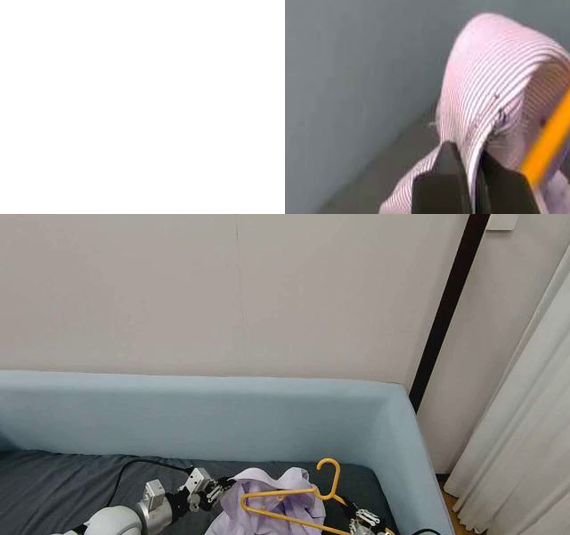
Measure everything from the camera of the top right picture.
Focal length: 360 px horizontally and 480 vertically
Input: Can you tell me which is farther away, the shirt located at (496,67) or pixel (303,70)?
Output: Pixel (303,70)
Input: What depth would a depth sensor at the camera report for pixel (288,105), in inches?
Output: 19.7 inches
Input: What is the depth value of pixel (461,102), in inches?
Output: 5.2 inches
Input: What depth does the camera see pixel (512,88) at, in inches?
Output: 5.0 inches
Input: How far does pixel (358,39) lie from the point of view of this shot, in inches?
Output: 22.3 inches
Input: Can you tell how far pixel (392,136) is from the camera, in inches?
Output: 26.1 inches
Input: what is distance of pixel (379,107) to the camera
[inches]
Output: 24.6 inches
